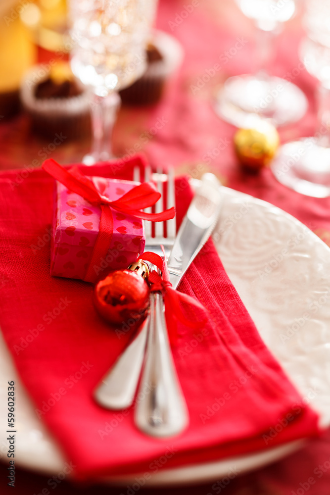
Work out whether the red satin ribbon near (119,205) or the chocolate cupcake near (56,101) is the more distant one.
the chocolate cupcake
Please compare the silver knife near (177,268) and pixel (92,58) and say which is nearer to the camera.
the silver knife near (177,268)
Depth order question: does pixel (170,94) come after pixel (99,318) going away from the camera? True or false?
true
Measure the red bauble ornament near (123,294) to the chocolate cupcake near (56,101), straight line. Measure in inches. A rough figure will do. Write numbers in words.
ten inches
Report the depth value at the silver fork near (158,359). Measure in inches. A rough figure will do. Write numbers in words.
sixteen inches
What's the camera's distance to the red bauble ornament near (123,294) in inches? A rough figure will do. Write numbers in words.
sixteen inches
